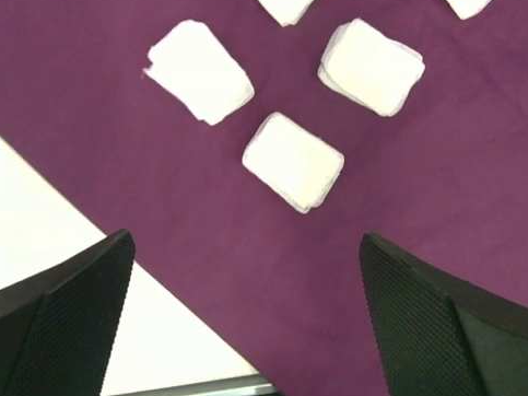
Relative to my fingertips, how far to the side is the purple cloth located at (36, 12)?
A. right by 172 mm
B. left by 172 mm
B. left by 172 mm
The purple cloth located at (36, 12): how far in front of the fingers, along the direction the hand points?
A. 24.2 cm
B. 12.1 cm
A. 24.2 cm
